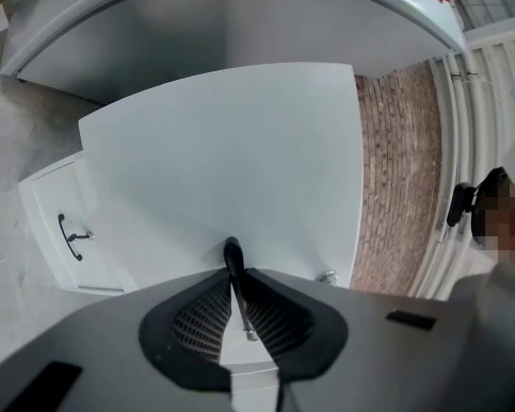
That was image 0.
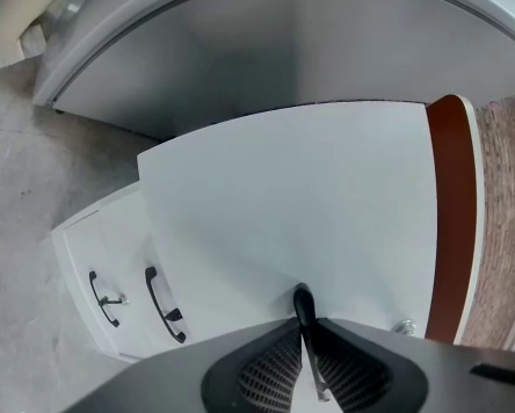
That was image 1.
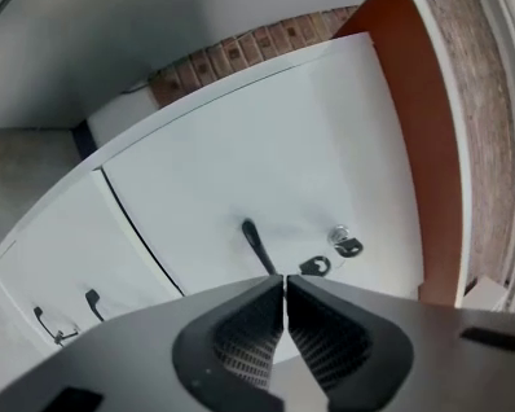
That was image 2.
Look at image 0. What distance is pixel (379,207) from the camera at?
~100.9 centimetres
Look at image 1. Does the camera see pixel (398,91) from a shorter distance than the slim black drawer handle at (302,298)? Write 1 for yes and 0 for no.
0
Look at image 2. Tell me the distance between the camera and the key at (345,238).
~17.3 centimetres
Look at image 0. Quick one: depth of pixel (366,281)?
~124.2 centimetres
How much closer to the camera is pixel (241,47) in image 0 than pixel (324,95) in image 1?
18.7 centimetres
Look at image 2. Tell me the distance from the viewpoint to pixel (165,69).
~55.0 centimetres
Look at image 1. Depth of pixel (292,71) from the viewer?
~42.3 centimetres
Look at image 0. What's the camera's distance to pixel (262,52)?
~42.4 centimetres
